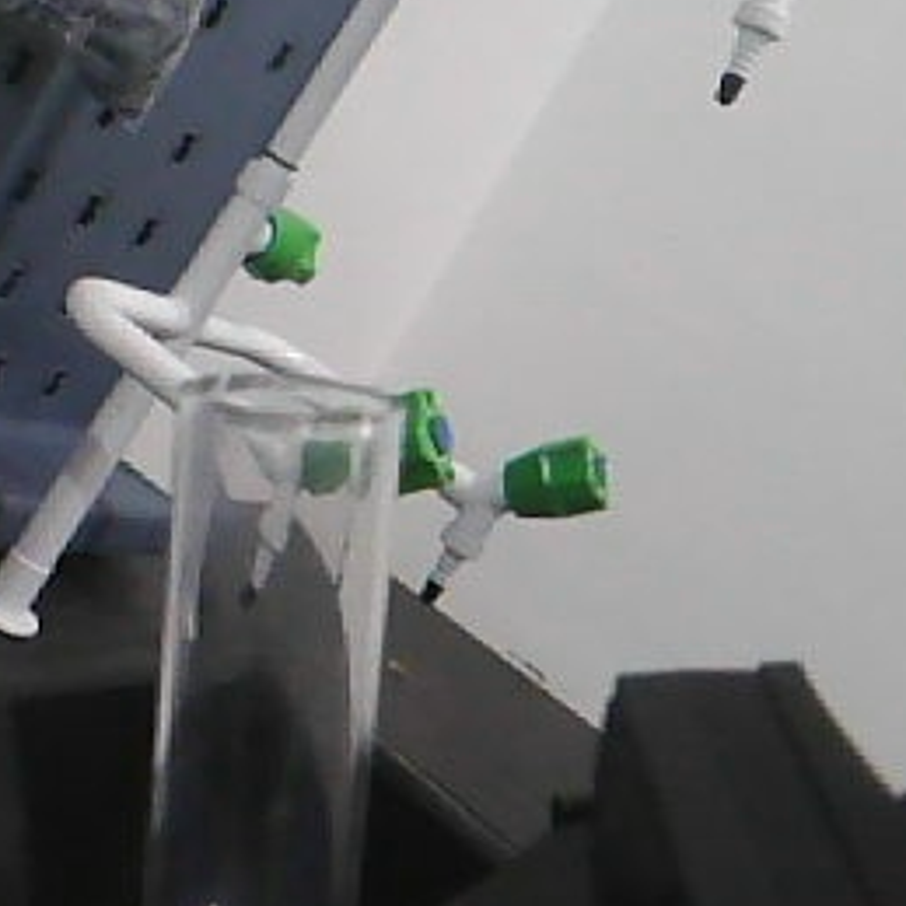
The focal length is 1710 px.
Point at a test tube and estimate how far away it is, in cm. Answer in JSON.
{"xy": [285, 463], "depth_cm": 12.5}
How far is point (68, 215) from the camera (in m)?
0.99
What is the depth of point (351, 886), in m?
0.13
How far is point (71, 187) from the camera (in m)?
0.97
